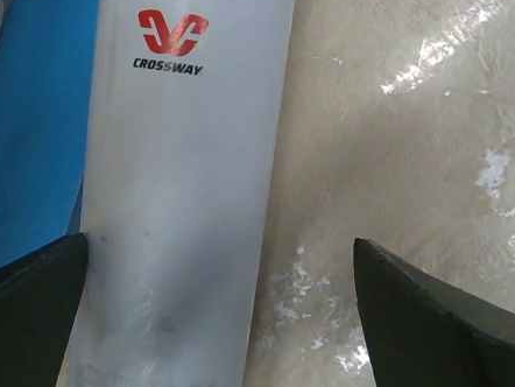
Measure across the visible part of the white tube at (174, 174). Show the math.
Real span ≈ 5.8 cm
Edges: (86, 168), (268, 182)
Span in pixels = √((268 − 86)² + (182 − 168)²) = 183 px
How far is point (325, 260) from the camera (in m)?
0.186
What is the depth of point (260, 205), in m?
0.148
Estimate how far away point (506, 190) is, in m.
0.162
